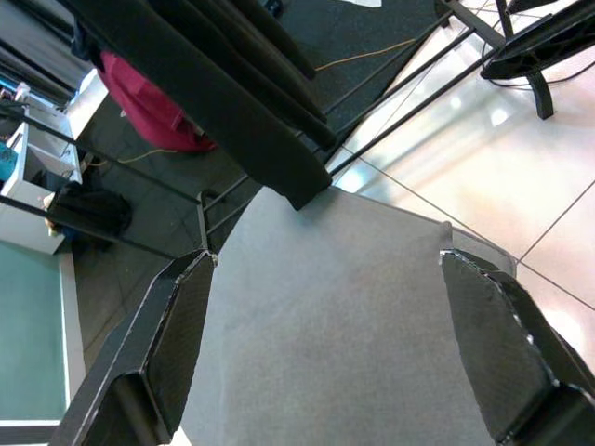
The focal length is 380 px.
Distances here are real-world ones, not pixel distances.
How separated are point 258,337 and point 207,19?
0.464 m

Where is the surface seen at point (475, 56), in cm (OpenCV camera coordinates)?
(49.3, -46.1, 106.3)

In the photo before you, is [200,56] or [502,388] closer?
[502,388]

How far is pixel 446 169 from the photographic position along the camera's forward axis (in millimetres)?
986

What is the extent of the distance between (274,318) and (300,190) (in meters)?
0.254

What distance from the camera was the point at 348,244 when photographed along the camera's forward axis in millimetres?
661

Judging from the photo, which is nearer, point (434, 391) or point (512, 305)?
point (512, 305)

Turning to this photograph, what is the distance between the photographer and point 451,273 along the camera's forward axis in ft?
0.348

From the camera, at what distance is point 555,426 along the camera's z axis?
68 mm

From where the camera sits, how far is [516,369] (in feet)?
0.244

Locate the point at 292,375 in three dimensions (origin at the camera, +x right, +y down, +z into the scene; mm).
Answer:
(-11, 202, 487)

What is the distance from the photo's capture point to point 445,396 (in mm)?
403

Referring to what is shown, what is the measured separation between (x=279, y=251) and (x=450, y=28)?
2.901 feet

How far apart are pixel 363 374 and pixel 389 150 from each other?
805mm

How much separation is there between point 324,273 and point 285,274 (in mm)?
89

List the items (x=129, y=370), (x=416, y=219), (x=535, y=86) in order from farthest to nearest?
(x=535, y=86), (x=416, y=219), (x=129, y=370)

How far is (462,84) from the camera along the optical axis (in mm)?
1063

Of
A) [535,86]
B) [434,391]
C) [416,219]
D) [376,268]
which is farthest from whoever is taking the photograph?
[535,86]

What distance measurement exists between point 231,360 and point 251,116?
369 millimetres

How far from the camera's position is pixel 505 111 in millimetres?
952

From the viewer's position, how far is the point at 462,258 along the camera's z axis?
10.0 centimetres

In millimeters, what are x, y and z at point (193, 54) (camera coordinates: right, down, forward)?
(-135, -209, 476)

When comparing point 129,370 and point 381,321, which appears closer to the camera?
point 129,370
